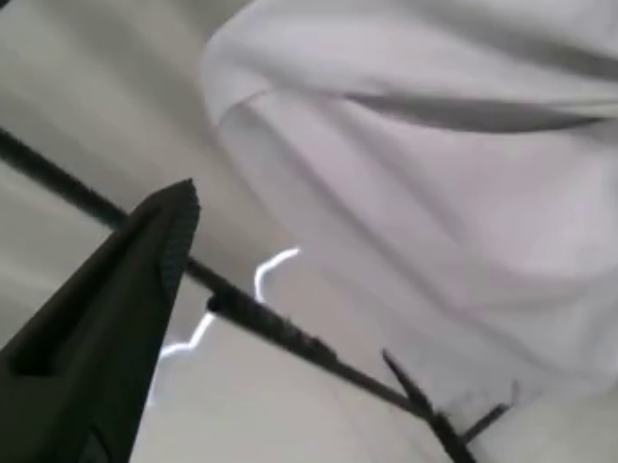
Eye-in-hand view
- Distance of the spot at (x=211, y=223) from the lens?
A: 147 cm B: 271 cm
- A
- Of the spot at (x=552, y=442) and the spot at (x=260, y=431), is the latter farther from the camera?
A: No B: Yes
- B
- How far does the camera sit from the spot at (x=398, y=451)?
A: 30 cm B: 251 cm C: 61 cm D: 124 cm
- D
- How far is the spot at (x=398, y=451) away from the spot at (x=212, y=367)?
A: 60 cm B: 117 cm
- A
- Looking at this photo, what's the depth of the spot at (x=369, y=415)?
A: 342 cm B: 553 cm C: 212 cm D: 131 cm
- D
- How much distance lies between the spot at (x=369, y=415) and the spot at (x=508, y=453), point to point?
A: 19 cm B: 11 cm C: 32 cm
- C
